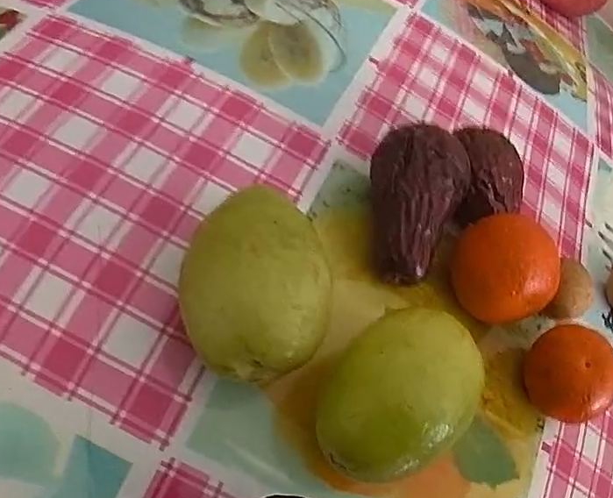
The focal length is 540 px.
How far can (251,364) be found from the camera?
0.121 metres

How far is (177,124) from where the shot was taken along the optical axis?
0.178 metres

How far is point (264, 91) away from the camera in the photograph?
0.655 feet

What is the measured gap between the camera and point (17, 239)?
0.139 meters

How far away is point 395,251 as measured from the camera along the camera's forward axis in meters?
0.167

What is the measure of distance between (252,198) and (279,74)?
9.2cm

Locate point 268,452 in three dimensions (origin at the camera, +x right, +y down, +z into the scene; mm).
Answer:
(-10, 54, 137)

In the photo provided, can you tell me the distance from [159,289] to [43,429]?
0.165 ft

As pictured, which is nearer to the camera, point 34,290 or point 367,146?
point 34,290

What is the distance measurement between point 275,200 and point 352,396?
0.173ft

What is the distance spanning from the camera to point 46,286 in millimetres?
136

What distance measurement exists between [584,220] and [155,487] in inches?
9.13

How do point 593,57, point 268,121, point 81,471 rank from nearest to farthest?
point 81,471 → point 268,121 → point 593,57

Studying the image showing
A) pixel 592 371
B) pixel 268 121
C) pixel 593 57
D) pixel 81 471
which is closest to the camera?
pixel 81 471

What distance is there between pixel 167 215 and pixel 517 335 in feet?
0.433

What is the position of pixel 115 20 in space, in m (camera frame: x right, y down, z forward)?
(-0.071, -0.096, 0.194)

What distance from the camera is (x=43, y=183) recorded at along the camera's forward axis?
150mm

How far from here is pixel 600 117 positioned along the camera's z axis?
30.3cm

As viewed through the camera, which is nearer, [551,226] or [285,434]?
[285,434]

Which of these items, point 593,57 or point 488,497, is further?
point 593,57

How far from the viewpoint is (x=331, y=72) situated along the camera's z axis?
22.0 cm

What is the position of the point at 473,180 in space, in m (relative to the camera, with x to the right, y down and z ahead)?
(0.059, -0.027, 0.188)
